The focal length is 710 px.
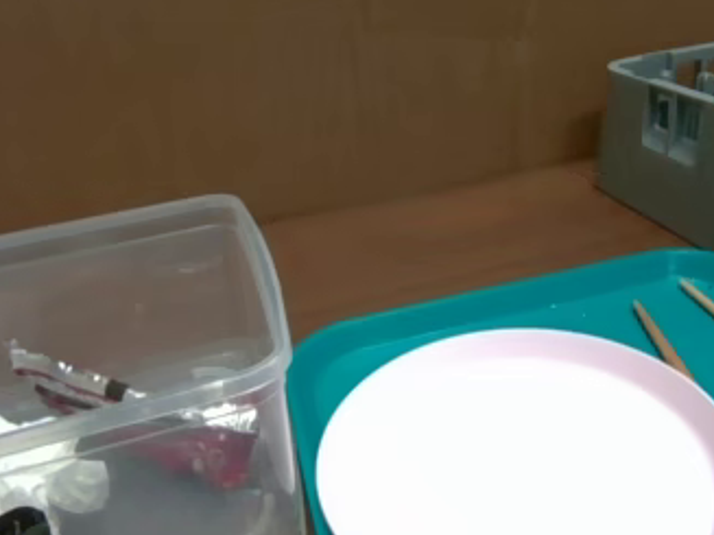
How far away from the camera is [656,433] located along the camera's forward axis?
1.065 feet

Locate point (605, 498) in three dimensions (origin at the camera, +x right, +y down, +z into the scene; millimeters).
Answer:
(109, 101, 298)

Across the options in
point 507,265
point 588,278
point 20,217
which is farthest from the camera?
point 20,217

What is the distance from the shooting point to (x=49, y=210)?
58.1 centimetres

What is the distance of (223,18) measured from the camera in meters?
0.547

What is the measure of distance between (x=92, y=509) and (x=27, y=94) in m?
0.395

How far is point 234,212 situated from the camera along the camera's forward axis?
37.5 centimetres

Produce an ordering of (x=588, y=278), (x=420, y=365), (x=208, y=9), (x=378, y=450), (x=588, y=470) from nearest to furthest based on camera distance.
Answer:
(x=588, y=470), (x=378, y=450), (x=420, y=365), (x=588, y=278), (x=208, y=9)

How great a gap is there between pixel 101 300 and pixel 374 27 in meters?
0.314

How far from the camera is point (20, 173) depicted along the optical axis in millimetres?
564

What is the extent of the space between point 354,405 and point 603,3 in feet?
1.479

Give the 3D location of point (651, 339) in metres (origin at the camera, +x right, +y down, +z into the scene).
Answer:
(0.170, 0.042, 0.397)

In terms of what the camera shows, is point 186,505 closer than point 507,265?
Yes

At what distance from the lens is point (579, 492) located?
303mm

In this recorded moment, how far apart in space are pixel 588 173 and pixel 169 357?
0.409 m

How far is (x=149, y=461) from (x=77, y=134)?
1.273 feet

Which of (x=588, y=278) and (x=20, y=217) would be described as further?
(x=20, y=217)

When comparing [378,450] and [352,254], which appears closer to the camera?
[378,450]

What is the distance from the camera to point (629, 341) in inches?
15.79

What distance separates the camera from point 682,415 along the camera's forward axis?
32.4 centimetres

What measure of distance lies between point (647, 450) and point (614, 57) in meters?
0.432

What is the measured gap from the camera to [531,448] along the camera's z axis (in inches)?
13.05

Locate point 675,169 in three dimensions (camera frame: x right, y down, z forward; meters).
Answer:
(0.235, -0.072, 0.511)
